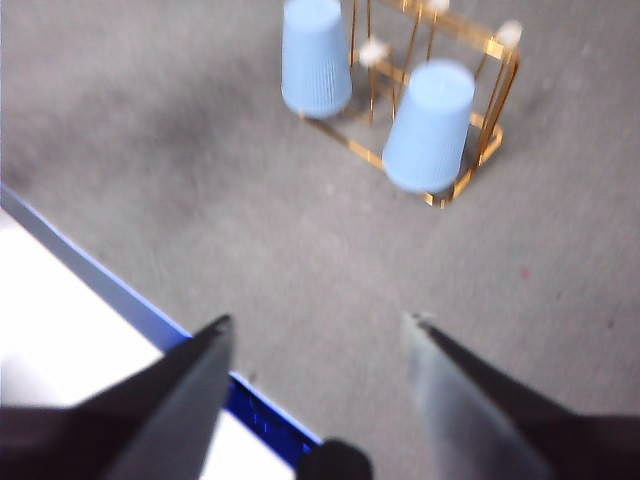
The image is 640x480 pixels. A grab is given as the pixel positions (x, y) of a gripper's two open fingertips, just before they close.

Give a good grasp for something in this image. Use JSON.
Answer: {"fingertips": [[388, 109], [480, 126]]}

